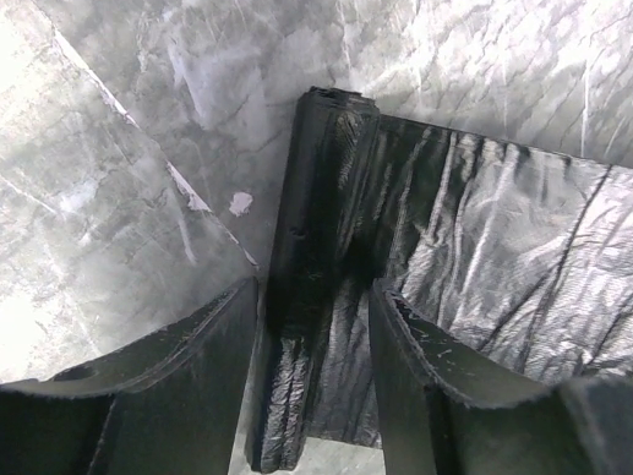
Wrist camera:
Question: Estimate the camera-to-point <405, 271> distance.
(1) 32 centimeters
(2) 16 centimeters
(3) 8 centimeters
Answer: (2) 16 centimeters

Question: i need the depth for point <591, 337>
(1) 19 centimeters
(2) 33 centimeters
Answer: (1) 19 centimeters

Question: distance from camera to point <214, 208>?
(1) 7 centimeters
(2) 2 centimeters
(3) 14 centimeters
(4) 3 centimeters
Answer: (3) 14 centimeters

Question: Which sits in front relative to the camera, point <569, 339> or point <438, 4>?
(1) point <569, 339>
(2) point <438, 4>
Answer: (2) point <438, 4>

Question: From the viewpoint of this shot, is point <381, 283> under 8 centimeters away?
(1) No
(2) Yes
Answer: (1) No

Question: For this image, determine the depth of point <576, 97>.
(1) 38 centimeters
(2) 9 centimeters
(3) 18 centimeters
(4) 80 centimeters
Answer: (3) 18 centimeters

